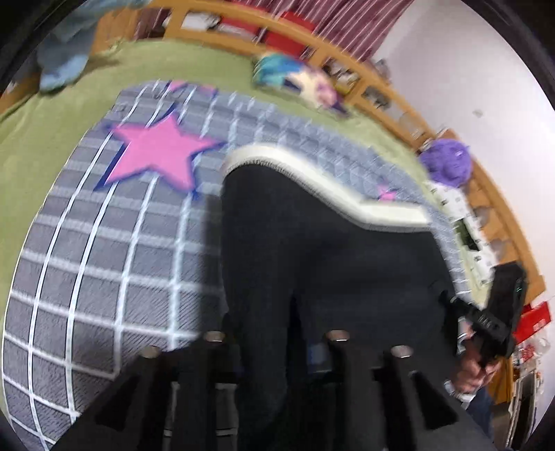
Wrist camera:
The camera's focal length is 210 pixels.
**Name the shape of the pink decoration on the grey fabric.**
A five-pointed star.

**the depth at the point at x=116, y=300, in inches?**
4.8 inches.

**Depth estimate for the purple plush at x=447, y=162, please. (Unit: inches)**
37.4 inches.

**Give me the depth of the point at x=105, y=292. (Unit: inches)**
4.8 inches.

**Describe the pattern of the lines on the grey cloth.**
A grid of white lines.

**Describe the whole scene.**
A dark piece of fabric with a pale edge is bunched up over a grey checked cloth, with dark gripper parts in the foreground. Wooden railings curve around the far side and right, and colourful soft-looking items lie near them. A pale wall and a reddish striped fabric are visible in the background.

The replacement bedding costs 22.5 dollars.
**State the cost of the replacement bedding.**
22.5 dollars.

